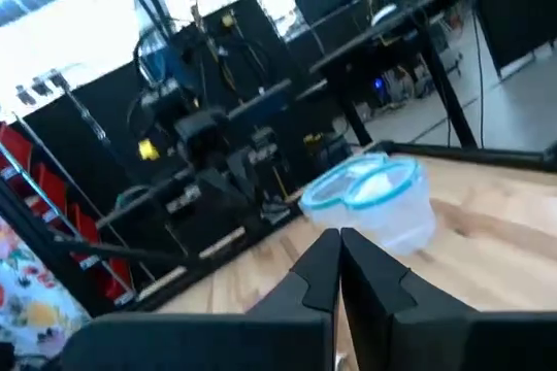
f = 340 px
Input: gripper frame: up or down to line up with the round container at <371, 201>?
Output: Down
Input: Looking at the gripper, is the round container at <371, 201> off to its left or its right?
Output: Right
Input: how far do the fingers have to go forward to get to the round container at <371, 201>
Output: 263 millimeters
